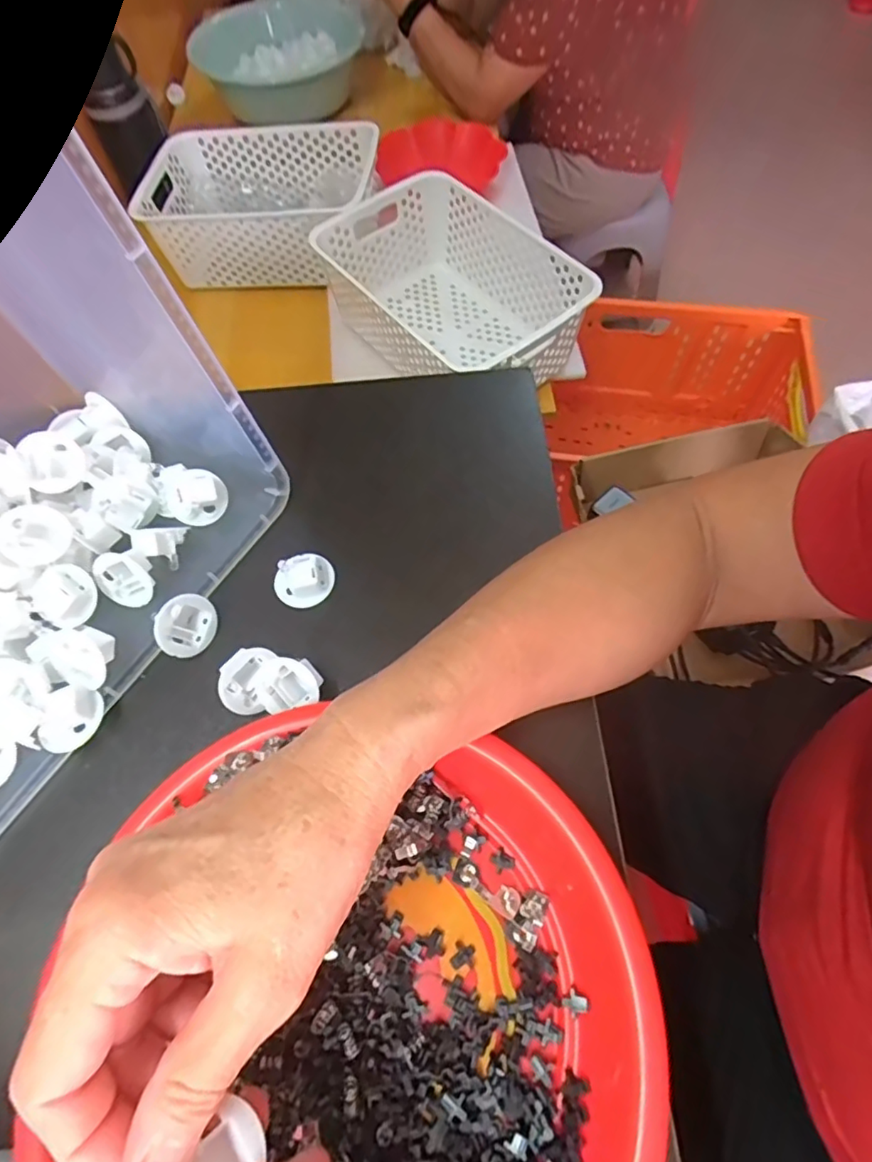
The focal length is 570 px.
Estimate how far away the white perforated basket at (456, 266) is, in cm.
70.9
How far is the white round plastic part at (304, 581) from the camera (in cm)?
31.4
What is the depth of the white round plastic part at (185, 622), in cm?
30.1
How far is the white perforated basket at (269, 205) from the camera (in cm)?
82.9
